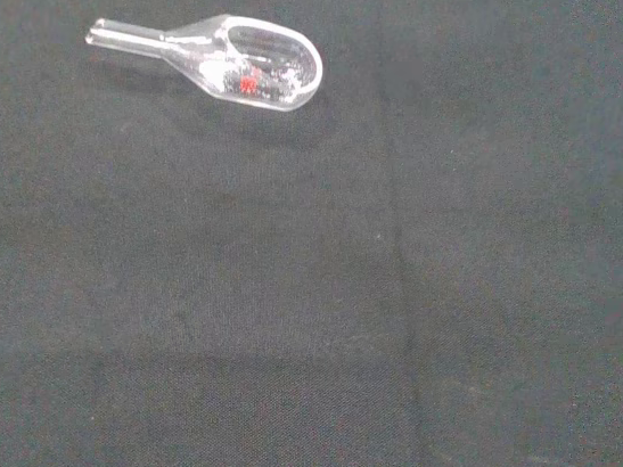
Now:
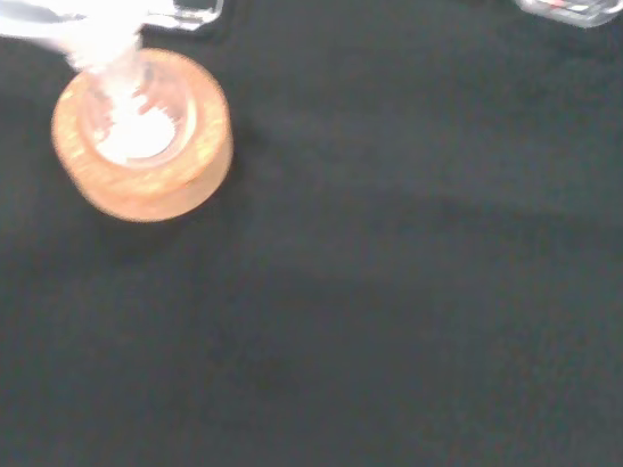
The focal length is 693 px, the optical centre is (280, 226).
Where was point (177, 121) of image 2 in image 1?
out of view
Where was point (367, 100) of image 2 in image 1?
[1, 231]
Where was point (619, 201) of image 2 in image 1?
[322, 328]
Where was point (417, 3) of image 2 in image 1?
[76, 98]
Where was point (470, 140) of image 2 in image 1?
[137, 270]
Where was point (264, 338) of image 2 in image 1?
out of view
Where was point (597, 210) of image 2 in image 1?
[295, 344]
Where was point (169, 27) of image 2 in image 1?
out of view
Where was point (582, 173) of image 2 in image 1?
[277, 297]
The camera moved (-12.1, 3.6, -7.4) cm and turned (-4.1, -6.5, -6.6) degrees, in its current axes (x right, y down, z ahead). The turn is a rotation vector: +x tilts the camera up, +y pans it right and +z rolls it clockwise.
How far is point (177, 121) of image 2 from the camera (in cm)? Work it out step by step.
Match in image 1: out of view, so can't triangulate
Depth by eye ≈ 31.2 cm
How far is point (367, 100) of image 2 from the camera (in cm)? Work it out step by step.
Match in image 1: (1, 231)
Lens distortion: small
With the camera's turn undone = (1, 231) rotated by (4.1, 6.5, 6.6) degrees = (92, 156)
Parallax in x = 92 − 367 = -275 px
Pixels from centre = 92 − 280 = -188 px
Depth = (focal length × move right − pixels from centre × move ahead) ÷ parallax = (693 × (-12.1) − (-188) × (-7.4)) ÷ (-275) = (-8385.3 − 1391.2) ÷ (-275) = -9776.5 ÷ (-275) = 35.6 cm
